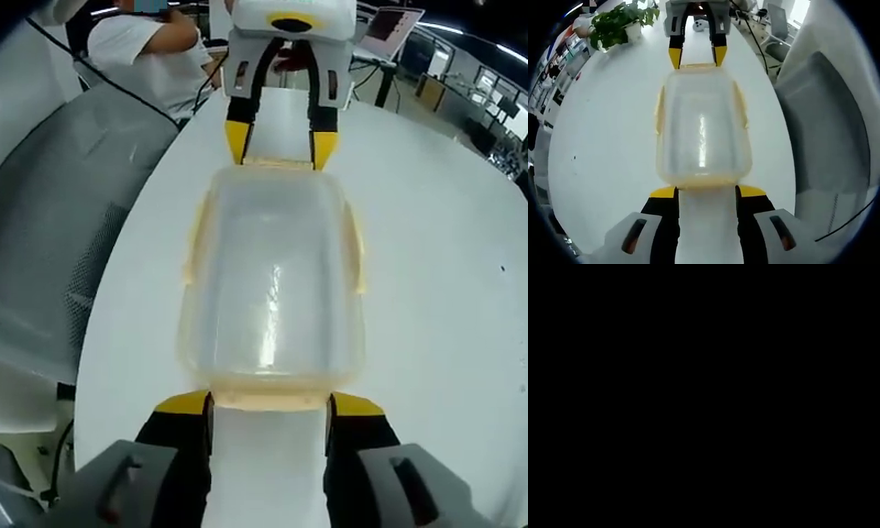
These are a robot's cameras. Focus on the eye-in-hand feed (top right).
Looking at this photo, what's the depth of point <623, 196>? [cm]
15.8
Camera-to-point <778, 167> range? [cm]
18.6
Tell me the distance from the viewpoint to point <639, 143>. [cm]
19.8
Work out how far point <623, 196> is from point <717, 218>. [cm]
17.8
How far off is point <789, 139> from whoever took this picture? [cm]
20.6
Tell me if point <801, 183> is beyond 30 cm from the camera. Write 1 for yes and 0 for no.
0
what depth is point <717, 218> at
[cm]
15.4
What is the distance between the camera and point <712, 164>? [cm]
18.8
